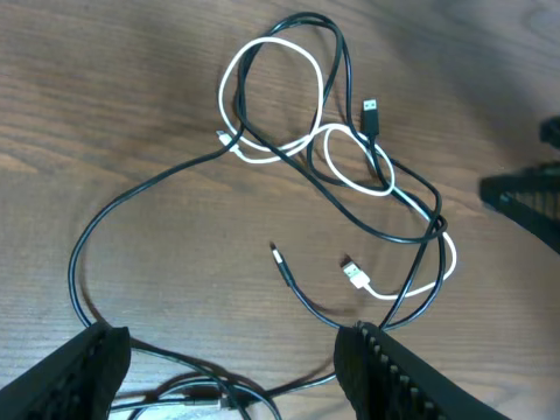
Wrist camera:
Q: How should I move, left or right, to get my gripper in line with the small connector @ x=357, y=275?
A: Right.
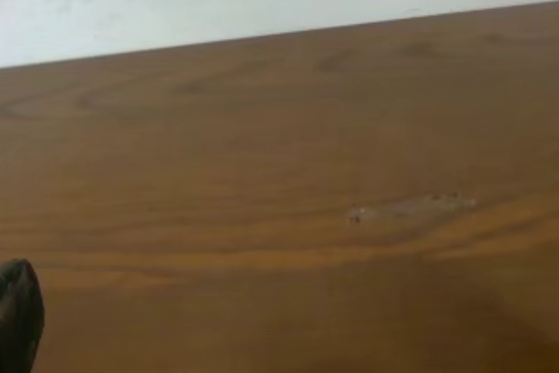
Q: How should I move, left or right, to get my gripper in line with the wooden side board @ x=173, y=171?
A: Left.
